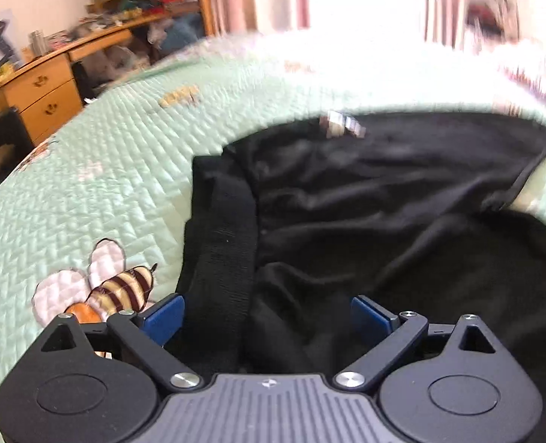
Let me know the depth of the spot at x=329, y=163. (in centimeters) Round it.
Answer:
Approx. 27 cm
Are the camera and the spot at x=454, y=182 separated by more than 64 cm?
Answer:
Nope
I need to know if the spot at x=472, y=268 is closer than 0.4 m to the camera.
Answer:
Yep
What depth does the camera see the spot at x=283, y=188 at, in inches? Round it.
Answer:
Approx. 9 in
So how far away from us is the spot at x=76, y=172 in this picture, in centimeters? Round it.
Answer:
Approx. 30 cm
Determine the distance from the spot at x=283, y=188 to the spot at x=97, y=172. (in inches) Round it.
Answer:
Approx. 9 in
